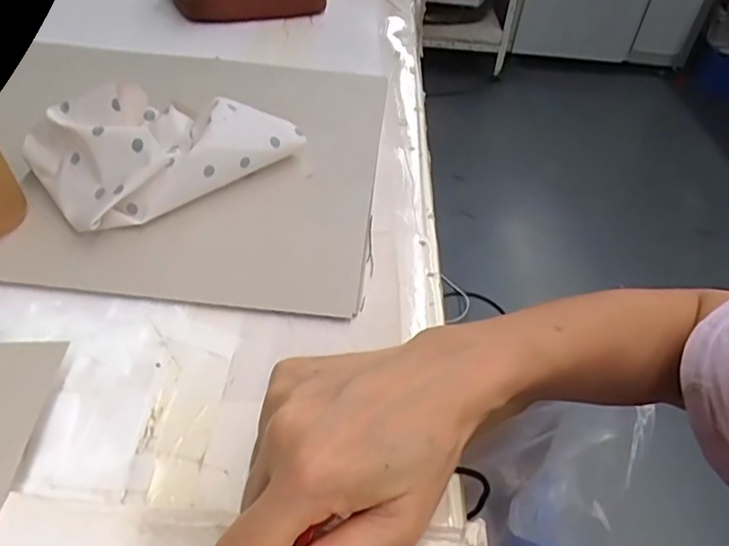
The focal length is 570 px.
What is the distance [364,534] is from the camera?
21.4cm

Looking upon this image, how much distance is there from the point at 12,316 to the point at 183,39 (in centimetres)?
48.3

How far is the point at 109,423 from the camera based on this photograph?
31.0 centimetres

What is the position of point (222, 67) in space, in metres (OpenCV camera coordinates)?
(-0.154, -0.224, 0.619)

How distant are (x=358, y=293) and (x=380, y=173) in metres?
0.167

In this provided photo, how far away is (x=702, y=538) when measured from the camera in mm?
726

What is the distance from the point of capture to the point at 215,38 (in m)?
0.699

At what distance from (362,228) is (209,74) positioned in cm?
28.8

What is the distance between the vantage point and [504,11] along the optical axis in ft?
7.707

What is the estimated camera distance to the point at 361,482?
0.212 m

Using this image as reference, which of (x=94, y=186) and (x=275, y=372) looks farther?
(x=94, y=186)

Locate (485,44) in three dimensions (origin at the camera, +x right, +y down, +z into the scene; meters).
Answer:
(0.483, -0.916, 2.282)

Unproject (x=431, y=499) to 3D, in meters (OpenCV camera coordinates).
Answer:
(0.027, 0.091, 0.229)

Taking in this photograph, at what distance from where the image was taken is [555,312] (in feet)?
1.049

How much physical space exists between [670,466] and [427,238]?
0.509m

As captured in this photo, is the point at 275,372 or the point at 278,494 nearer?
the point at 278,494

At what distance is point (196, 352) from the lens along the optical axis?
349mm

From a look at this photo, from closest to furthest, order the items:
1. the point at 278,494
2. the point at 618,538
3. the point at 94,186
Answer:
the point at 278,494
the point at 94,186
the point at 618,538

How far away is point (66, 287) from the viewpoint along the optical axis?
1.236ft

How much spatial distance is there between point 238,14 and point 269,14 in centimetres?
4.2

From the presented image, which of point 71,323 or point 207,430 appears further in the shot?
point 71,323

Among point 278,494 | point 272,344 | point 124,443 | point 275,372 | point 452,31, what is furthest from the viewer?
point 452,31

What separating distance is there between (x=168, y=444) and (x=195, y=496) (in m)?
0.034
